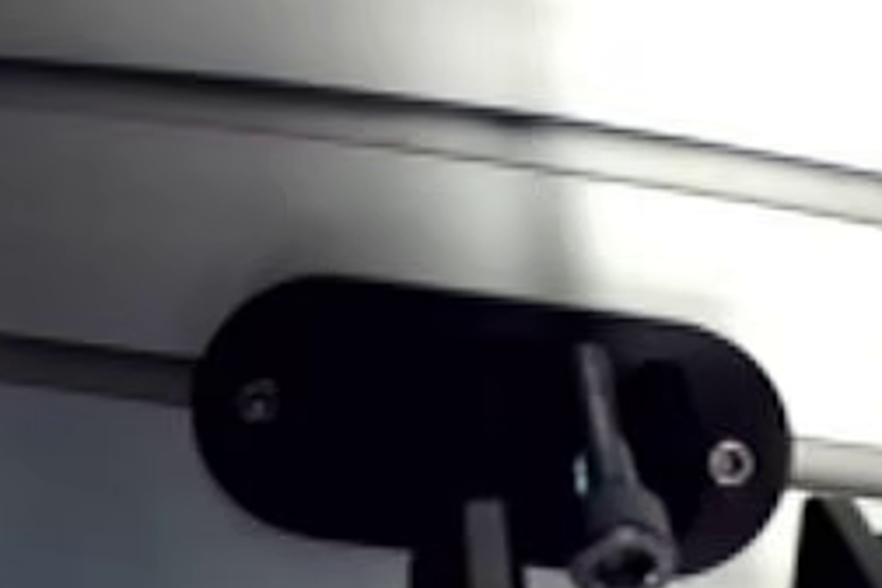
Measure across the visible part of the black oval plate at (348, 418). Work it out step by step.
Actual size ≈ 10.4 cm
Opposite edges: (195, 392), (789, 463)
Size in the image = √((789 - 195)² + (463 - 392)²) = 598 px
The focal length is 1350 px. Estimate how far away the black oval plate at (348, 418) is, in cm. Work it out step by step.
Depth = focal length × actual size / size in the image = 1350 × 10.4 / 598 = 23.5 cm
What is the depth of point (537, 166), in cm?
23.4
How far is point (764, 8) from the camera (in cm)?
22.6
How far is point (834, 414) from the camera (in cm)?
23.9
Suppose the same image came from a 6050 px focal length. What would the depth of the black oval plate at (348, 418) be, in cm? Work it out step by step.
Depth = focal length × actual size / size in the image = 6050 × 10.4 / 598 = 105.2 cm
